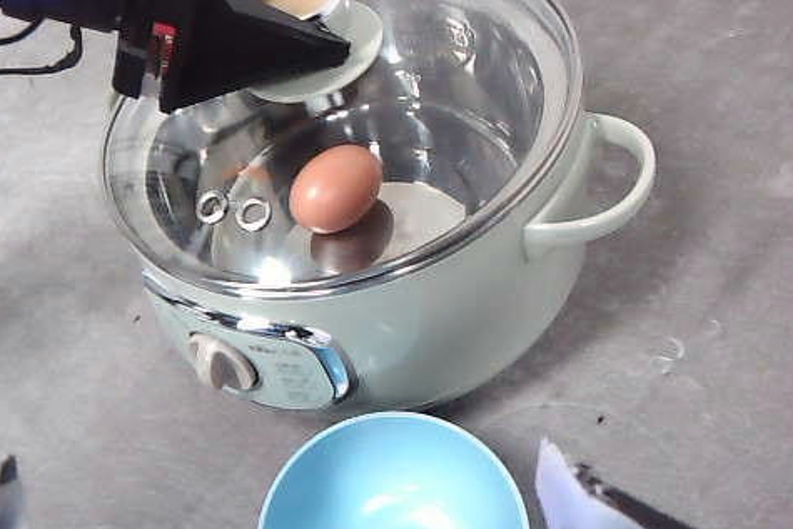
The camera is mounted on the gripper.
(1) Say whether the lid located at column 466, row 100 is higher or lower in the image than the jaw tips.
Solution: higher
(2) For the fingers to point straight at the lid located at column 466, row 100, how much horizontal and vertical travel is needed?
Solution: right 3.9 inches; up 1.6 inches
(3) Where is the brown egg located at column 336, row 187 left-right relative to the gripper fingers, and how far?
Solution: right 1.1 inches
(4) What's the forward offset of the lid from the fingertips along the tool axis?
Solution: 12.8 inches
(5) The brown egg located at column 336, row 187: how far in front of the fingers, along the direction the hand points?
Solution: 11.7 inches
